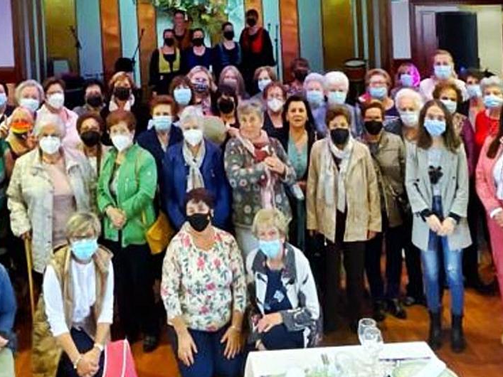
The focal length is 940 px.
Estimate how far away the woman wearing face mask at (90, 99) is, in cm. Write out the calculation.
Edge pixels: (89, 80), (89, 113)
Actual size ≈ 23.4 cm
Size in the image = 113 - 80 = 33 px
Distance = focal length × actual size / size in the image = 940 × 23.4 / 33 = 666.5 cm
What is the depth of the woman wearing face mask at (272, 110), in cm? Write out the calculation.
Edge pixels: (276, 81), (272, 137)
Actual size ≈ 35.3 cm
Size in the image = √((276 - 272)² + (137 - 81)²) = 56 px
Distance = focal length × actual size / size in the image = 940 × 35.3 / 56 = 592.5 cm
